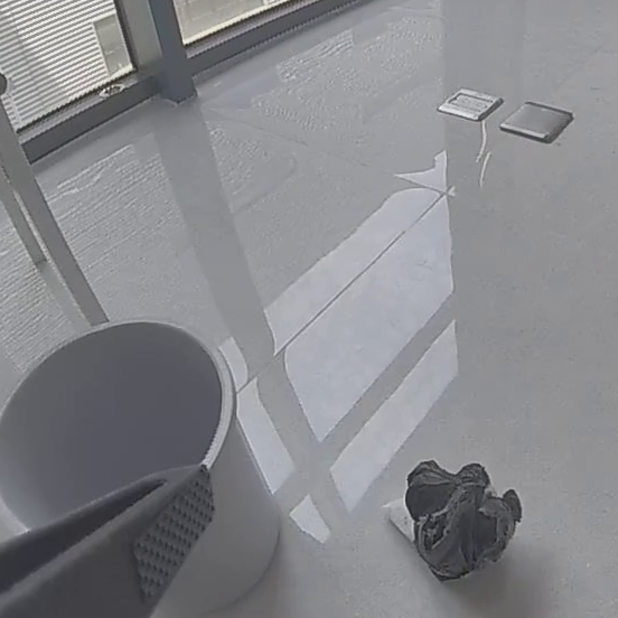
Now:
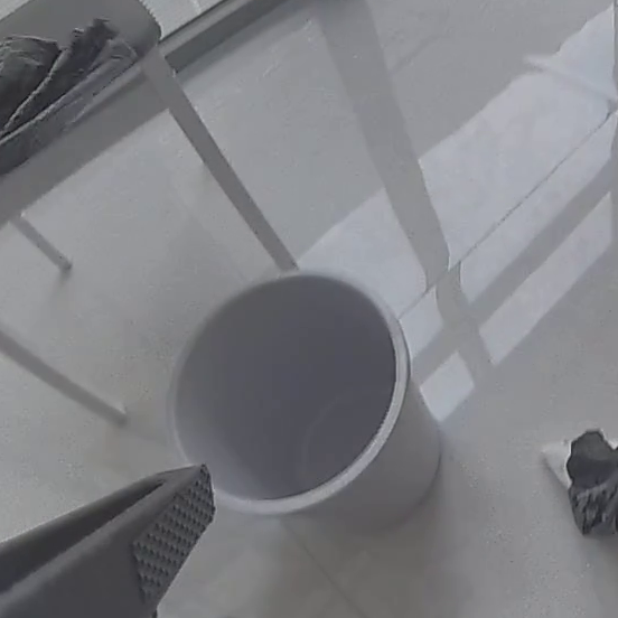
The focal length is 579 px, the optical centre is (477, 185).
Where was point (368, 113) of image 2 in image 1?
[202, 211]
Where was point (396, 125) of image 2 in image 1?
[229, 221]
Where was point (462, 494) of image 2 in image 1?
[305, 562]
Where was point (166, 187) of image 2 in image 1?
out of view
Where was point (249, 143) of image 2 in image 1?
[80, 241]
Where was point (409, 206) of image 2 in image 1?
[240, 292]
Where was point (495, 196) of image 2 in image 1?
[325, 279]
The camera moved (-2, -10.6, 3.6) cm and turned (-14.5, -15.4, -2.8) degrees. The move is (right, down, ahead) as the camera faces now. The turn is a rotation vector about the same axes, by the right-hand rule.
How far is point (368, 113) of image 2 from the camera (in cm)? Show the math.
In image 1: (202, 211)
Lens distortion: too large to triangulate
Estimated depth ~ 105.4 cm
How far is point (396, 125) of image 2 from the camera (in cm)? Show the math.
In image 1: (229, 221)
Lens distortion: too large to triangulate
Estimated depth ~ 102.0 cm
